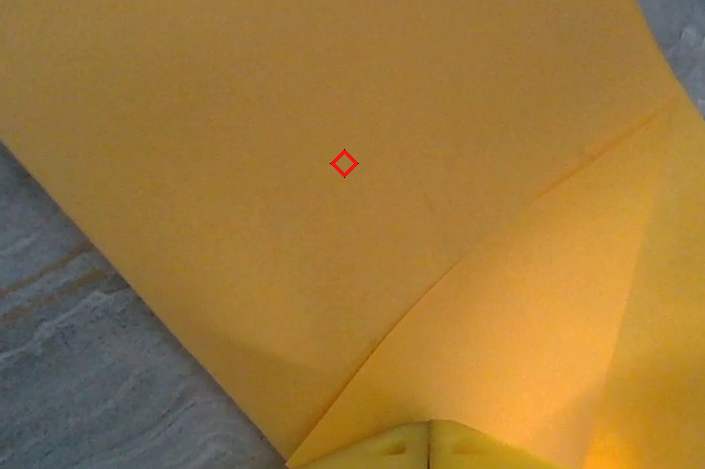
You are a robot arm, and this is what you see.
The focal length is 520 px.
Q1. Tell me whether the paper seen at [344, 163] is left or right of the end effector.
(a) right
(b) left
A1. b

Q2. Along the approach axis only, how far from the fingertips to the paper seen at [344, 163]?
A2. 6 mm

